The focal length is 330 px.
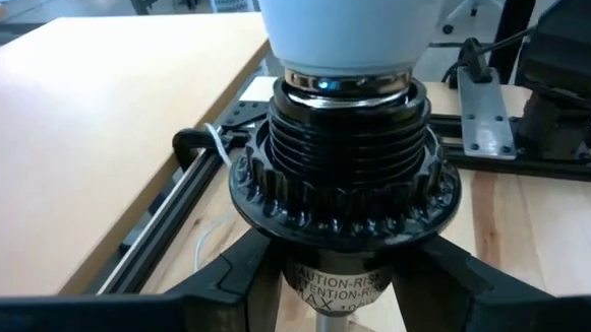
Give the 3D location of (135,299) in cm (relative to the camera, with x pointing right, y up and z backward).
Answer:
(-1.8, -1.5, -3.6)

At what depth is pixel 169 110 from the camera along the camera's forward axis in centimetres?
52.4

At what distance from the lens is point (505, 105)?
0.414 meters

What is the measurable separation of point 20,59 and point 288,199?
3.266 ft

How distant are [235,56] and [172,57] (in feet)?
0.460

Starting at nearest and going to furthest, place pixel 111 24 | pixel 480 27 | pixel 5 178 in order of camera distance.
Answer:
1. pixel 5 178
2. pixel 111 24
3. pixel 480 27

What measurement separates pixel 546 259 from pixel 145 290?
1.166 feet

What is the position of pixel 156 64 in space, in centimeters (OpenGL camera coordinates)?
(-27.5, 20.1, -65.7)

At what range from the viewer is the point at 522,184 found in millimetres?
328

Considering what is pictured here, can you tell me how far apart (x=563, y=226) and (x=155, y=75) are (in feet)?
2.110

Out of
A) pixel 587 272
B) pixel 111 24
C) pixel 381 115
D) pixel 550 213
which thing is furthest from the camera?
pixel 111 24

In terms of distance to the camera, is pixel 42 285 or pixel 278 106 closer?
pixel 278 106

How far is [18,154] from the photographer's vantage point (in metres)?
0.493

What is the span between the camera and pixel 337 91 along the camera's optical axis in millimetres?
65

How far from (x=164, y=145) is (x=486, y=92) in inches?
17.03

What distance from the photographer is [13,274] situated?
13.20 inches

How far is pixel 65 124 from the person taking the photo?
0.538m

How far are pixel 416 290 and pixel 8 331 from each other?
0.074 meters

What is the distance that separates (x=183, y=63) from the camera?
64.4 centimetres

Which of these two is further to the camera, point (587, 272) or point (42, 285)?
point (42, 285)

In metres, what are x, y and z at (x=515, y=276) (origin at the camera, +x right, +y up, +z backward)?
(0.181, -0.092, -0.263)

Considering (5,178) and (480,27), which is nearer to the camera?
(5,178)

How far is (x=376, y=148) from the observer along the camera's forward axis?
0.066m
